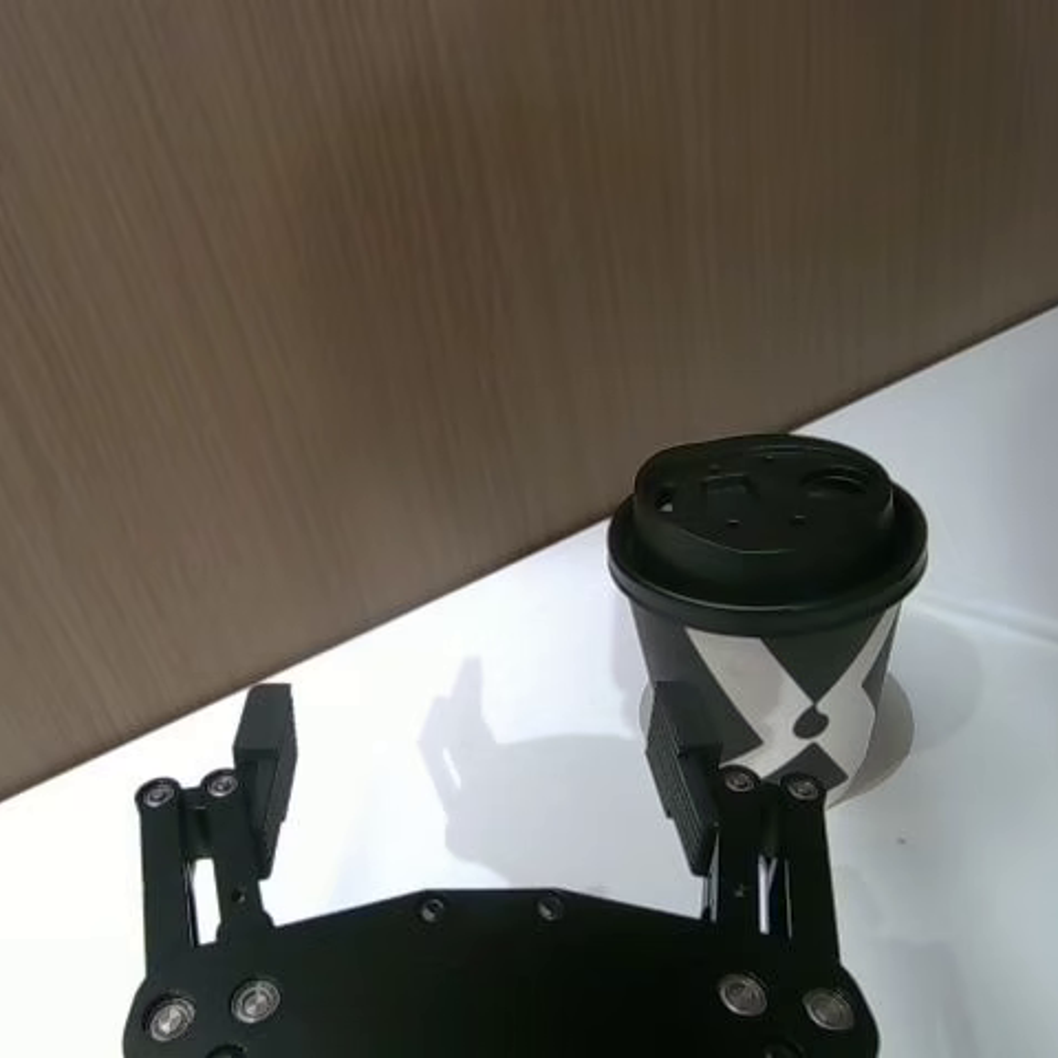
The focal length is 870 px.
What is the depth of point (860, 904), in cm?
23.5
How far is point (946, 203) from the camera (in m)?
0.493
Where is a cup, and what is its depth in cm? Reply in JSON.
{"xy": [768, 552], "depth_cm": 21.4}
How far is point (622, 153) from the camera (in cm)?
38.9
